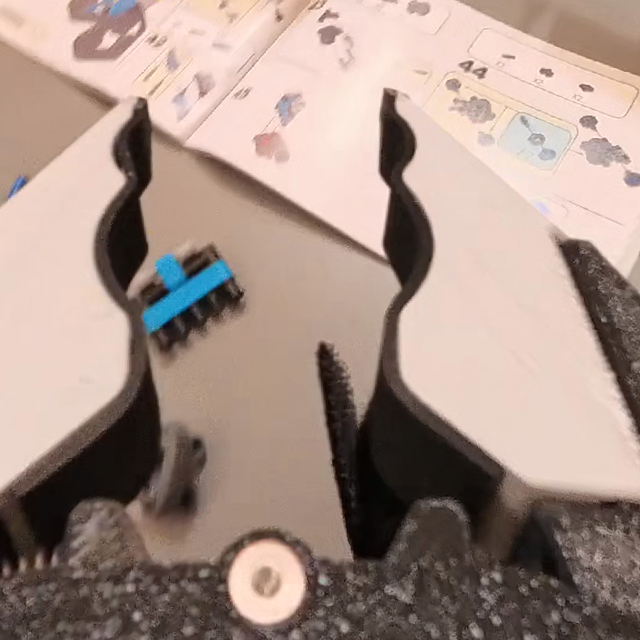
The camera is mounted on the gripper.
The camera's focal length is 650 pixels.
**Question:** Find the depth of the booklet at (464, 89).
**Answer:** Approximately 274 millimetres

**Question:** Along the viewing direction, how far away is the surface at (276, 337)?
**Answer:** Approximately 256 millimetres

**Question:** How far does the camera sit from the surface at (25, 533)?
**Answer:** Approximately 69 millimetres

